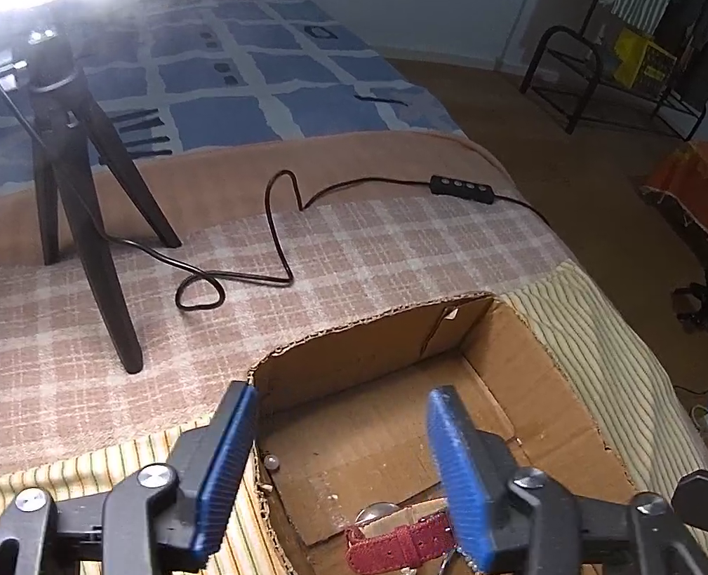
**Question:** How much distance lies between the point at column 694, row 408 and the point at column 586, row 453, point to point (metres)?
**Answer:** 0.872

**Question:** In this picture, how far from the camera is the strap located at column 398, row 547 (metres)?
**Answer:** 0.160

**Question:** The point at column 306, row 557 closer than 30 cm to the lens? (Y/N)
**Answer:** Y

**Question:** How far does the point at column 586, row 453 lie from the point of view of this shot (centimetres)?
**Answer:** 21.6

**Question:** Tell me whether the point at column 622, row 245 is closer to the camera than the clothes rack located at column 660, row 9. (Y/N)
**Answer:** Y

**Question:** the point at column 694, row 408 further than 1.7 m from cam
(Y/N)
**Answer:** N

